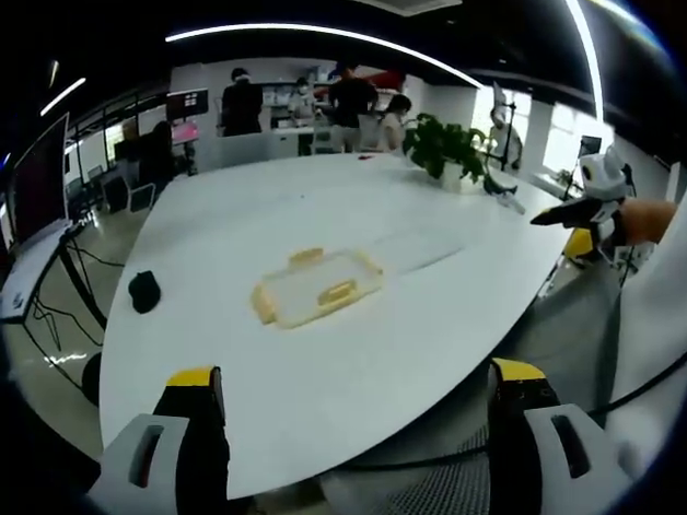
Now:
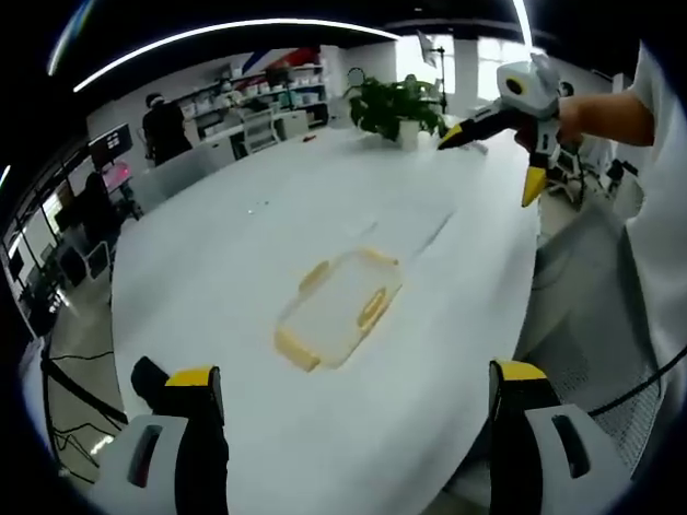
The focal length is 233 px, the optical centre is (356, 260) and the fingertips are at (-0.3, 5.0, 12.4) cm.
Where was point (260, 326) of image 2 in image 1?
[246, 279]
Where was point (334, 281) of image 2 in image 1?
[322, 268]
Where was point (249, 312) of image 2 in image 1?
[245, 268]
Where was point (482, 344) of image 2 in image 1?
[434, 358]
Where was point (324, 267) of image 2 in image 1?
[317, 253]
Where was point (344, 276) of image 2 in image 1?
[331, 266]
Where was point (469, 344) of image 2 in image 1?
[421, 353]
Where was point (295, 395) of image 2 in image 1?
[245, 337]
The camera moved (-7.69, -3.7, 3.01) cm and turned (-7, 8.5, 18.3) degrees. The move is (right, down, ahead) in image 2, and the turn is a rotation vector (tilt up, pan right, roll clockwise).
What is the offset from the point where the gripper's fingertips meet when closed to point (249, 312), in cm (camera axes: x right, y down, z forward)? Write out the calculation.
In image 1: (245, 268)
Lens distortion: small
Corrected for the turn = (245, 268) rotated by (7, -8.5, -18.3) degrees = (205, 282)
Disparity in x = 205 - 249 = -44 px
Pixels from centre = 205 - 356 = -151 px
Depth = (focal length · move right - pixels from centre · move ahead) / disparity = (233 · (-7.69) - (-151) · 3.01) / (-44) = (-1791.77 - (-454.51)) / (-44) = -1337.26 / (-44) = 30.4 cm
Right of the camera ≈ -15.3 cm
Down from the camera ≈ 7.5 cm
Offset = (right, down, depth) - fingertips = (-15.3, 7.5, 30.4) - (-0.3, 5.0, 12.4) = (-15.0, 2.5, 18.0) cm
Would the fingertips close on that exact spot? no
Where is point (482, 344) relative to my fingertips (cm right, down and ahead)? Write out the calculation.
In image 1: (434, 358)
Lens distortion: too large to triangulate
Estimated depth ≈ 24.1 cm
Right of the camera ≈ 15.5 cm
Down from the camera ≈ 10.4 cm
Offset = (right, down, depth) - fingertips = (15.5, 10.4, 24.1) - (-0.3, 5.0, 12.4) = (15.8, 5.4, 11.7) cm
Would the fingertips close on that exact spot? no
